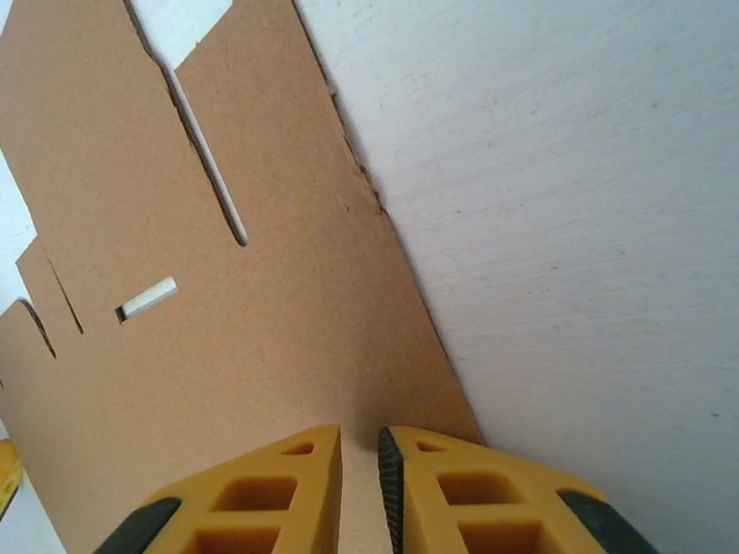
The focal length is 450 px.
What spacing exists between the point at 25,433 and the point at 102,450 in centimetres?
8.9

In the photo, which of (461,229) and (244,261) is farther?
(244,261)

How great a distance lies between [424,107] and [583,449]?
0.057 m

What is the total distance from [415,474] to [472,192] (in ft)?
0.144

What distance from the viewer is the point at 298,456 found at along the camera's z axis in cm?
7.6

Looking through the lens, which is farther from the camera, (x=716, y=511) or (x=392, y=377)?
(x=392, y=377)

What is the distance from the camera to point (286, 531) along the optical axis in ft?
0.187

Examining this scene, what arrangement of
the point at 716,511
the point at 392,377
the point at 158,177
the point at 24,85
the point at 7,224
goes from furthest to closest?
the point at 7,224 → the point at 24,85 → the point at 158,177 → the point at 392,377 → the point at 716,511

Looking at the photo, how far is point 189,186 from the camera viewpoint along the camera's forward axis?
0.096 metres

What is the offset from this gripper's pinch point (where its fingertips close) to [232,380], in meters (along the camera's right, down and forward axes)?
(-0.035, -0.010, 0.015)

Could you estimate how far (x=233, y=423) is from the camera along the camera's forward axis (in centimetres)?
11.5

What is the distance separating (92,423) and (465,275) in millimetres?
171

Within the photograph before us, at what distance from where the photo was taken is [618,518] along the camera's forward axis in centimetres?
5.8

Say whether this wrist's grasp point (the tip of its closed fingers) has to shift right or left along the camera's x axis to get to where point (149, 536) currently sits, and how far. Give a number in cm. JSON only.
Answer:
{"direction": "left", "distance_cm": 2.9}

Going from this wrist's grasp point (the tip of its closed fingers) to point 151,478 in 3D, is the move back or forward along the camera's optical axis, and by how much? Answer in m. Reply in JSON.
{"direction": "forward", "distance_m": 0.064}

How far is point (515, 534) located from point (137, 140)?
0.107m

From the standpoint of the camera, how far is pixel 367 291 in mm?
78

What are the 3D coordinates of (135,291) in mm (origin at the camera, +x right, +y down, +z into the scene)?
(-65, 4, 123)

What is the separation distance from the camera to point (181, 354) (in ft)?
0.391

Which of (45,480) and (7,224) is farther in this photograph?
(45,480)

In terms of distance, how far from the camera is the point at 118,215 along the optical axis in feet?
0.382

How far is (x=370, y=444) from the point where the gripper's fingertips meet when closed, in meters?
0.005

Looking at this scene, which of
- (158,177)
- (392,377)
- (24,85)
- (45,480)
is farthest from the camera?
(45,480)

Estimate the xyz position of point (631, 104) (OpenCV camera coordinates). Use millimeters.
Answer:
(30, -20, 51)

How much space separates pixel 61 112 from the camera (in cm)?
11.8

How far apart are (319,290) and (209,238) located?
0.031m

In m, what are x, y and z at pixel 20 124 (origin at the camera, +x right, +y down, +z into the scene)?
(-0.105, -0.045, 0.133)
